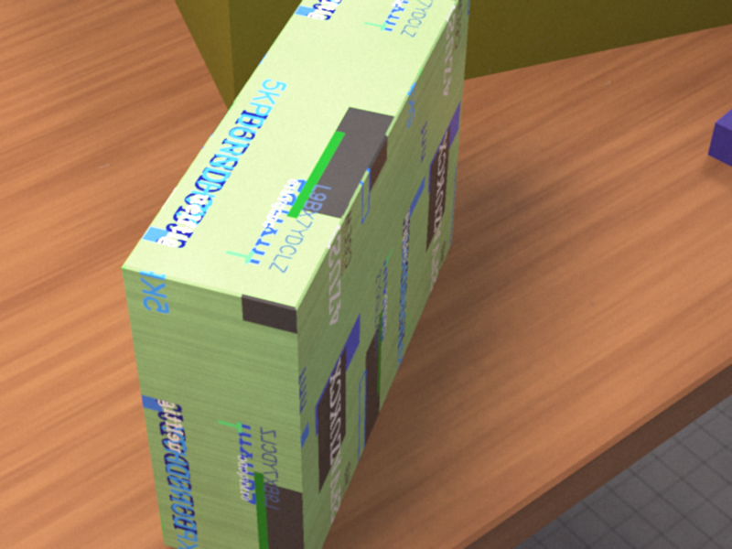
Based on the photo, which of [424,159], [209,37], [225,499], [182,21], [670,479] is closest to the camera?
[225,499]

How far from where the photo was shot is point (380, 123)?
0.472 m

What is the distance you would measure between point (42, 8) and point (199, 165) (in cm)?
38.1

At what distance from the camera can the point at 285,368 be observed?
16.73 inches

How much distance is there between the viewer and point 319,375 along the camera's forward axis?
452 mm

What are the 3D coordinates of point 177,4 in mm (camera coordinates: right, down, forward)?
(-111, -159, 793)

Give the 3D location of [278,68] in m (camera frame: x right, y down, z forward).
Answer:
(-0.032, -0.076, 0.495)

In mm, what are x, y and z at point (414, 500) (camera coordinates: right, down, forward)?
(19, 90, 536)

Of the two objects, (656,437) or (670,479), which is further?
(670,479)

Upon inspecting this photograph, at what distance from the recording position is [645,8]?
2.482 feet

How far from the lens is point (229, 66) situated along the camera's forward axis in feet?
2.269

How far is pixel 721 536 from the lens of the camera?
1611 millimetres

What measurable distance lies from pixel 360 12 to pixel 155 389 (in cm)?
17.0

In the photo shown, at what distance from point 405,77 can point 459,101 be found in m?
0.094

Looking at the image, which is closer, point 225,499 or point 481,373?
point 225,499

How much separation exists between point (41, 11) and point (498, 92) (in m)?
0.272

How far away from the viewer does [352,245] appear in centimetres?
45.5

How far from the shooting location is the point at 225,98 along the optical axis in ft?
2.364

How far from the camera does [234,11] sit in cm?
66.2

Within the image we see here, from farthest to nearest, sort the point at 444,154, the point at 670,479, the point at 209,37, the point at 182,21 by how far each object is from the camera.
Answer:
the point at 670,479, the point at 182,21, the point at 209,37, the point at 444,154

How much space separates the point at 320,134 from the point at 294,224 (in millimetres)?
47

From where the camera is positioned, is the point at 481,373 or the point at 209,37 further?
the point at 209,37

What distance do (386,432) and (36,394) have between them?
0.150 meters
